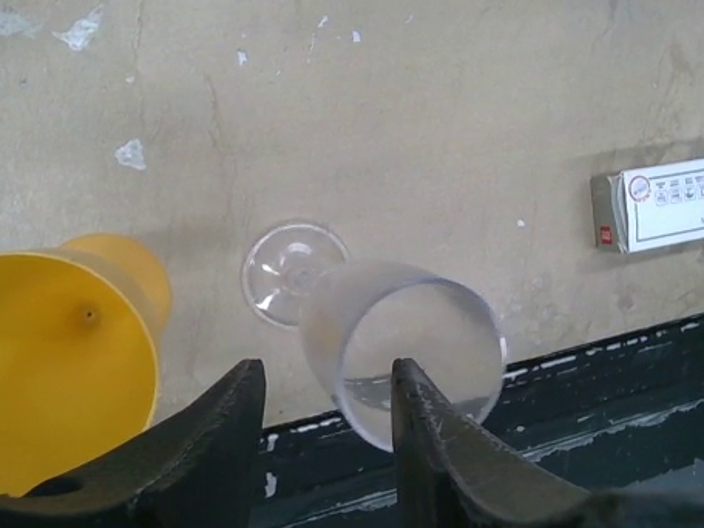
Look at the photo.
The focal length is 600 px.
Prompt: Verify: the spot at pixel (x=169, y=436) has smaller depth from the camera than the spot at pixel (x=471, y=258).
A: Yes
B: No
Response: A

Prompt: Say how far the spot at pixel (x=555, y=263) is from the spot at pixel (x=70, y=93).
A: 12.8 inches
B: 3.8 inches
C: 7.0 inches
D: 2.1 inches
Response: A

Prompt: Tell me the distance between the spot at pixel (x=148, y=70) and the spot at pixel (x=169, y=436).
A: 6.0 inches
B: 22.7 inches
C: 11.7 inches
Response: C

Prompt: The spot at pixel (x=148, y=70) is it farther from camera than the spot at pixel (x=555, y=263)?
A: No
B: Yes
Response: A

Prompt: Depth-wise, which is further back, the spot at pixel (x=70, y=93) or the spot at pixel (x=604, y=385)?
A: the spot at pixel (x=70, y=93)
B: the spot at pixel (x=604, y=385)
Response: B

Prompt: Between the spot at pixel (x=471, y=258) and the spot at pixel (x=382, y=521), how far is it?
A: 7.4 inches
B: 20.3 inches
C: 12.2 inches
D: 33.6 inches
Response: A

